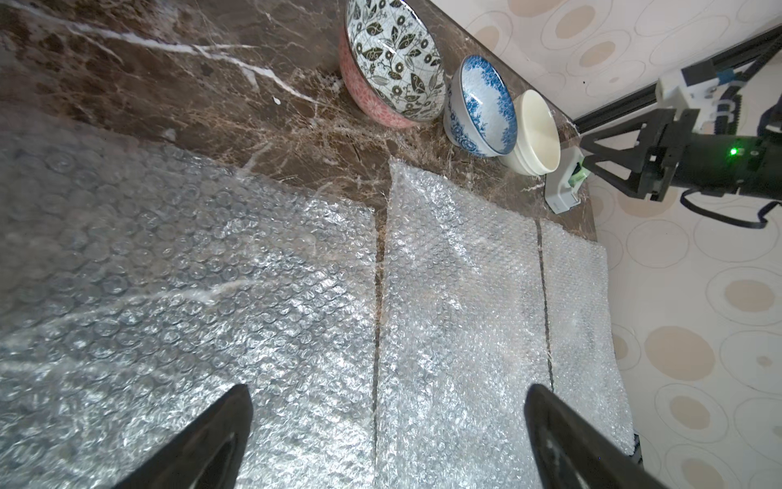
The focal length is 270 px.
Question: Check whether the blue-patterned bowl at (476, 131) sits less than 20 inches away from the jaw tips.
Answer: Yes

